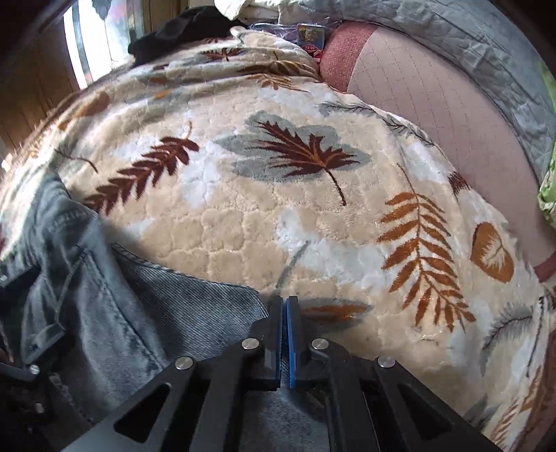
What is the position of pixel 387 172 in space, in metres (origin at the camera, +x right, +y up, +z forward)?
(0.121, 0.082, 0.212)

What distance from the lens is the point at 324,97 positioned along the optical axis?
0.28 metres

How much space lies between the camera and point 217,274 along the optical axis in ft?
0.48

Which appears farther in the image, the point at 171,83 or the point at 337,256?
the point at 171,83

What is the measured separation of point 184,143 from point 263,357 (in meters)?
0.22

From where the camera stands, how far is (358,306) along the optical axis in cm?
14.9

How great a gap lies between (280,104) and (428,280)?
280mm

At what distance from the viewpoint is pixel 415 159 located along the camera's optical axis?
0.24 m

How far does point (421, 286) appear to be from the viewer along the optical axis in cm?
15.8

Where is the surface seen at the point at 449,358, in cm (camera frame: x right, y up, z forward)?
(13.6, -9.2, 11.5)

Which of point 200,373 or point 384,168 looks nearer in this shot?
point 200,373

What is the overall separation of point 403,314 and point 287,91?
1.117 ft

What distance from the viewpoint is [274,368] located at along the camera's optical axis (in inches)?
2.69

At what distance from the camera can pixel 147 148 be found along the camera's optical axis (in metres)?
0.18

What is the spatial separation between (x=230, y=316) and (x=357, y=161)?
7.91 inches

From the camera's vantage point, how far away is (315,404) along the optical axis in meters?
0.10

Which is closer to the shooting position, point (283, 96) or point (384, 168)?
point (384, 168)
